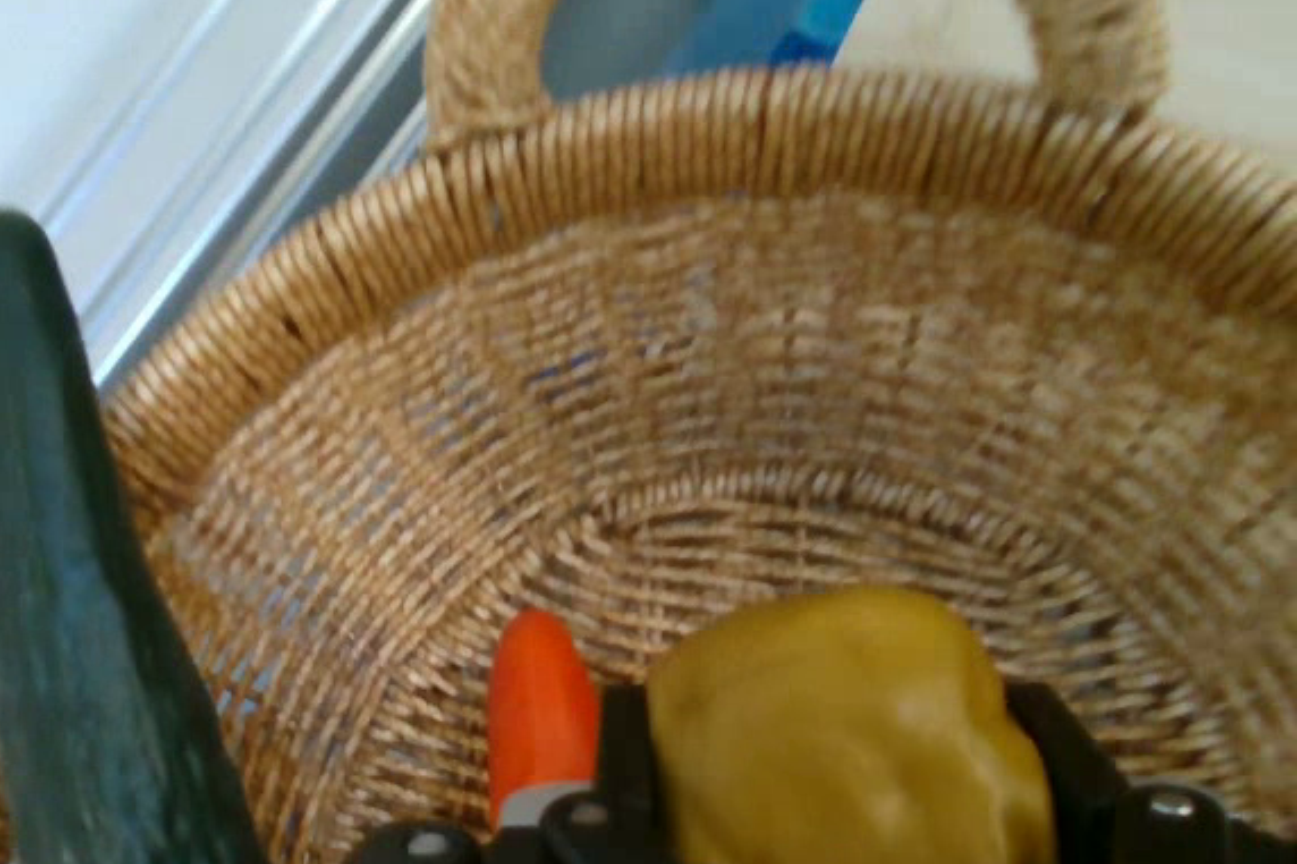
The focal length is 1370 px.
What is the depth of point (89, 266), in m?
0.366
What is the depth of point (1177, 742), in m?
0.238
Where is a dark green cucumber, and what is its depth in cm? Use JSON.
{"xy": [85, 726], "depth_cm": 19.2}
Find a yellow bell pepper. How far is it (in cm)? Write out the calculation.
Location: (853, 774)
Endpoints: (666, 818), (1041, 762)
Apparent size = sqrt((1041 - 666)^2 + (818 - 762)^2) = 379 px
Physical size: about 4.1 cm
Distance from the camera = focal length * physical size / apparent size = 1370 * 4.1 / 379 = 14.8 cm
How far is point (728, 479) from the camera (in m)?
0.269
